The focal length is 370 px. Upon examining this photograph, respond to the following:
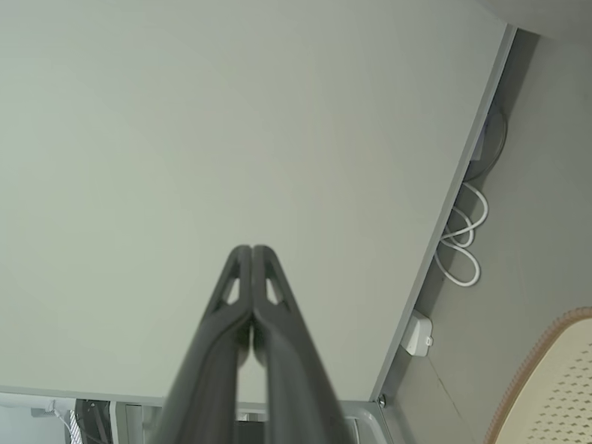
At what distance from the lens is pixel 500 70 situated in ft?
2.136

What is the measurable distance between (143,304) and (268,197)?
13.78 inches

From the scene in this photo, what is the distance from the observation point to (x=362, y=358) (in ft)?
2.896

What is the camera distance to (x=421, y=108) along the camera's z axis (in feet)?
2.151

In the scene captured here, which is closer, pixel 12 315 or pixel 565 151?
pixel 565 151

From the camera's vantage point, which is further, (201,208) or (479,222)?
(479,222)

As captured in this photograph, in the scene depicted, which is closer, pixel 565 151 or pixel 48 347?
pixel 565 151

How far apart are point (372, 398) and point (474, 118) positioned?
2.308 ft

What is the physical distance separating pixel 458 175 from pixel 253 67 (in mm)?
421

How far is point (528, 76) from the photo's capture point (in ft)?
2.214

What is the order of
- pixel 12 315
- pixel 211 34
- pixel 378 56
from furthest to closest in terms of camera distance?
pixel 12 315, pixel 378 56, pixel 211 34

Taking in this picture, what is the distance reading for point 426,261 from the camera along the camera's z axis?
78.6cm

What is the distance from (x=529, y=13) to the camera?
33.1cm

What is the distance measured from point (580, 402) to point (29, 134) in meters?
0.861

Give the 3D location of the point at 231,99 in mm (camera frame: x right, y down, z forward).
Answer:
(-107, -201, 598)

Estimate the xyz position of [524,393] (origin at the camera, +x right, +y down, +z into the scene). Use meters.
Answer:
(0.261, 0.196, 0.431)

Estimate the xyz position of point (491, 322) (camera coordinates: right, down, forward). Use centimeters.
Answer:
(35.2, 18.2, 69.0)

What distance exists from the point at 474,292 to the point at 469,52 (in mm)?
435

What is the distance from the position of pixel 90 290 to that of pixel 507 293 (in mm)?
786

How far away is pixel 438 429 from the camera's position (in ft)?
2.607

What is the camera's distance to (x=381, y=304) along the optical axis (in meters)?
0.823

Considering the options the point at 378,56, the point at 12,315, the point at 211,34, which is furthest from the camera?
the point at 12,315

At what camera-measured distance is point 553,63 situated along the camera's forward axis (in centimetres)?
62.5
